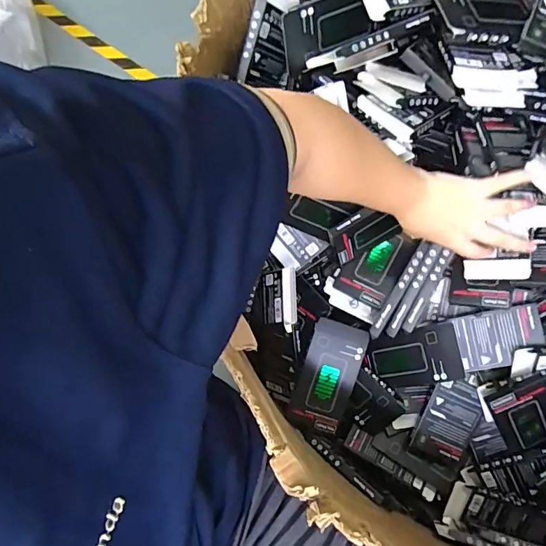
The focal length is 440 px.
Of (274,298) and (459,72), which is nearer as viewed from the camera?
(459,72)

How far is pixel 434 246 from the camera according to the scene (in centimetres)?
53.7

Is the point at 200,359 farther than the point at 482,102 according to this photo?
No

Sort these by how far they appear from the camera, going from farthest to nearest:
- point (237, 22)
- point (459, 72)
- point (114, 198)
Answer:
1. point (237, 22)
2. point (459, 72)
3. point (114, 198)

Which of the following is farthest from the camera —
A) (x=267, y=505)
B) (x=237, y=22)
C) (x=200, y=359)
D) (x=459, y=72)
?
(x=237, y=22)

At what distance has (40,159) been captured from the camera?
0.473 ft

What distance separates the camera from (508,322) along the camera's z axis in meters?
0.57

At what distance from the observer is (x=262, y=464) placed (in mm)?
434

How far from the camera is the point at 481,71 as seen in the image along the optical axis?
523 mm

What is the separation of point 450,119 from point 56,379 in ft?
1.95

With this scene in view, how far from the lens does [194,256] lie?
0.22 metres

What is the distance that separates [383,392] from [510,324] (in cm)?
19.1

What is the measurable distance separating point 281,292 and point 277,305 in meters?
0.02

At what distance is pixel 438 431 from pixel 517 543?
0.16 meters

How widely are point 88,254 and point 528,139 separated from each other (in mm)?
578

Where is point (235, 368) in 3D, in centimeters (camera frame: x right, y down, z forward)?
(-3.2, 8.4, 37.3)

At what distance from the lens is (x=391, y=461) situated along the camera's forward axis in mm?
620

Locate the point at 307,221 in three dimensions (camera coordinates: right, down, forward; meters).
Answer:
(0.048, -0.067, 0.602)

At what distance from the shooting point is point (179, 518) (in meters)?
0.24

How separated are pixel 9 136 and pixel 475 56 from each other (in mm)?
557

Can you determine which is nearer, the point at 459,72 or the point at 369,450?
the point at 459,72

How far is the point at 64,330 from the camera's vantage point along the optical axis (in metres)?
0.16

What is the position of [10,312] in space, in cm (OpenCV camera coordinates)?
(-8.3, 1.3, 14.1)
